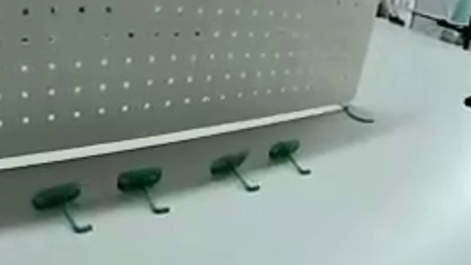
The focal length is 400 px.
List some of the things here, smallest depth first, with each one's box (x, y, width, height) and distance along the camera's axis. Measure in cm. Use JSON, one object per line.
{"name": "green hook", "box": [32, 182, 61, 53], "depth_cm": 33.0}
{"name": "green hook", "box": [117, 167, 53, 47], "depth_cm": 36.4}
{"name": "green hook", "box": [210, 151, 51, 42], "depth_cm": 41.7}

